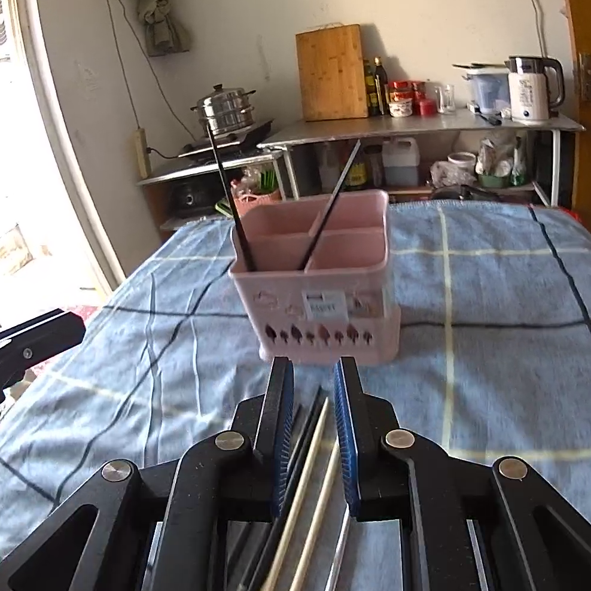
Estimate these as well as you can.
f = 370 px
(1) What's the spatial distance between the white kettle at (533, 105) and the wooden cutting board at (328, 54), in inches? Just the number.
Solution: 36.1
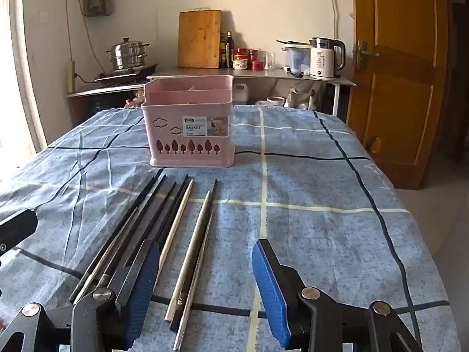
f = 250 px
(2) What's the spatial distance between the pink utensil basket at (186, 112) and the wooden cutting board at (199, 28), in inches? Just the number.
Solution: 58.6
